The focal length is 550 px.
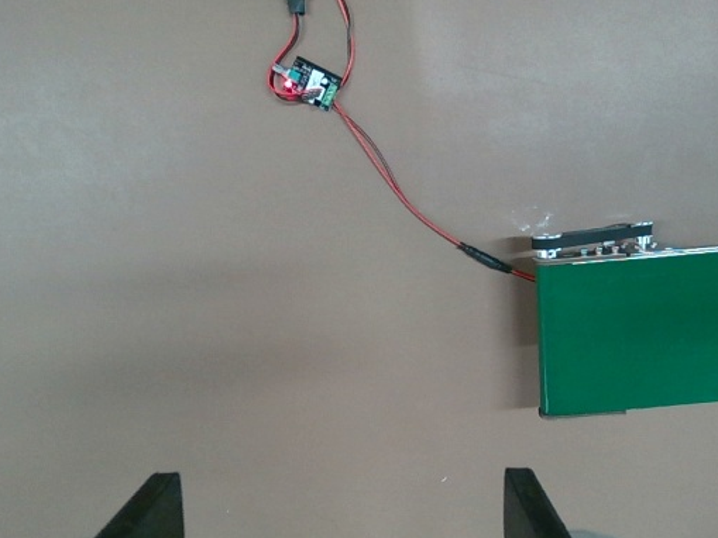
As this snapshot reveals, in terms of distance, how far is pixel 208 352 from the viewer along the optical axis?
1.954 ft

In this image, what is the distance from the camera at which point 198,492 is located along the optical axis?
2.058 feet

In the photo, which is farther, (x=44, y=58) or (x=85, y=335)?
(x=85, y=335)

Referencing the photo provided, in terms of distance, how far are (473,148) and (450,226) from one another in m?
0.080

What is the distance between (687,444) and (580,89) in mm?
406

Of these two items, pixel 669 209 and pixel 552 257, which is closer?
pixel 552 257

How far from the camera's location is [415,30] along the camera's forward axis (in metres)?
0.525

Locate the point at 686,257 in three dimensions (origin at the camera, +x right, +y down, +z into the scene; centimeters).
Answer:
(29.7, -1.1, 48.1)

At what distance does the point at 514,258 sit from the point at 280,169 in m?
0.256

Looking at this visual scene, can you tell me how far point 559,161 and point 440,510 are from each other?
408mm

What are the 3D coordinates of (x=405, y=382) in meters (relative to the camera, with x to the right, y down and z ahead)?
(0.051, 0.123, 0.592)

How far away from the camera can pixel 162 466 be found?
2.044ft

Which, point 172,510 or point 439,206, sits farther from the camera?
point 439,206

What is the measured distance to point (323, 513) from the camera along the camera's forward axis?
0.626 metres

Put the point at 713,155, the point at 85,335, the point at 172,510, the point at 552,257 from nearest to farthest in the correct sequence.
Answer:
1. the point at 172,510
2. the point at 552,257
3. the point at 713,155
4. the point at 85,335

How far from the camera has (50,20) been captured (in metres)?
0.540

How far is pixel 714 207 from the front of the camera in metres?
0.540

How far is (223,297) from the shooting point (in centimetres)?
58.4

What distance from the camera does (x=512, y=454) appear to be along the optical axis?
1.972 ft

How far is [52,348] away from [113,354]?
0.067 metres

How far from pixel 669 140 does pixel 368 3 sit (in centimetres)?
32.5

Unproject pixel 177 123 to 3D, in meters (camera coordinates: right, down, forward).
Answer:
(-0.181, -0.145, 0.552)

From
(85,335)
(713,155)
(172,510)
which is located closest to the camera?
(172,510)
